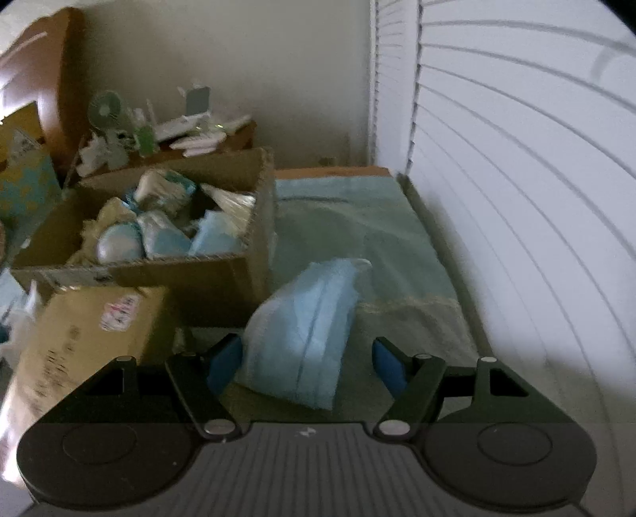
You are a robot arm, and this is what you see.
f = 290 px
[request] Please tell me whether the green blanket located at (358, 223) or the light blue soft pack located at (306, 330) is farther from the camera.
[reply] The green blanket is further away.
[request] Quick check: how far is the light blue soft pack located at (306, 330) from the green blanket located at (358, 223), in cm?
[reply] I'd say 15.9 centimetres.
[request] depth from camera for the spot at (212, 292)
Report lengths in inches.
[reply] Somewhere near 6.4 inches.
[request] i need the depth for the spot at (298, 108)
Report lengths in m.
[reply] It's about 0.757 metres away.
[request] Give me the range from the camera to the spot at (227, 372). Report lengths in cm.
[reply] 11.2 centimetres, roughly.
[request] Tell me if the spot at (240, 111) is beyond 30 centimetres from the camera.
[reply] yes
